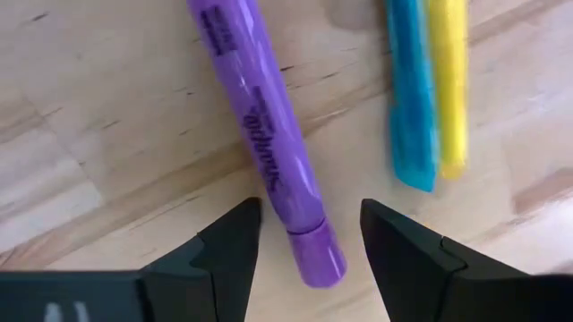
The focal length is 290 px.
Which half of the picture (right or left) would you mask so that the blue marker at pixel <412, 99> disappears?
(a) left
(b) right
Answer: b
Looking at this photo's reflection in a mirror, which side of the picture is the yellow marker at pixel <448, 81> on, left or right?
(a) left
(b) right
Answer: a
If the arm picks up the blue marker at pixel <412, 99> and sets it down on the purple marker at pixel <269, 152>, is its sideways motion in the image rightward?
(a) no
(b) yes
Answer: a
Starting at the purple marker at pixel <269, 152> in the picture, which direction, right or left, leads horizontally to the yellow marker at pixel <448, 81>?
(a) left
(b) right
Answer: b
